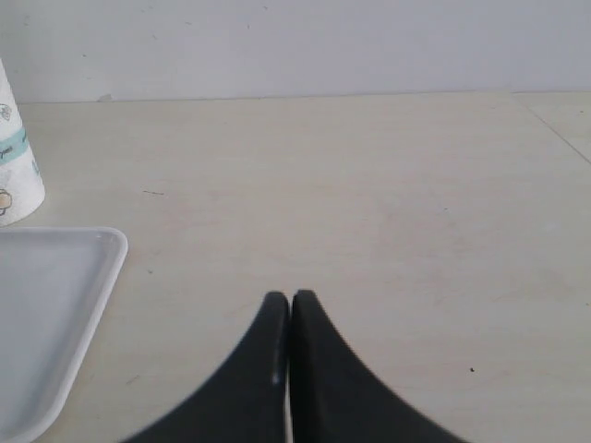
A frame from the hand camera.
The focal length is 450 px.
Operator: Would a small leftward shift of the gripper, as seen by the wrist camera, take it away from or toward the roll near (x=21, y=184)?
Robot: Toward
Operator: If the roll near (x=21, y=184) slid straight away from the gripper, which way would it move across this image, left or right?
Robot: Left
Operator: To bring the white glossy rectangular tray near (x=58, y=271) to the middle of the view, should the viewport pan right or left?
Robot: Left
